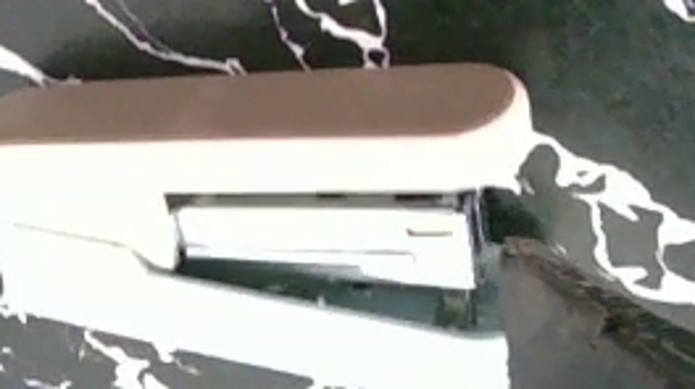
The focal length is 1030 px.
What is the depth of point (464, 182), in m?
0.153
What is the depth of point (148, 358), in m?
0.233
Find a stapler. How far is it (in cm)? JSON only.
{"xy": [280, 222], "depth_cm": 17.3}
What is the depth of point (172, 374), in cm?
23.2
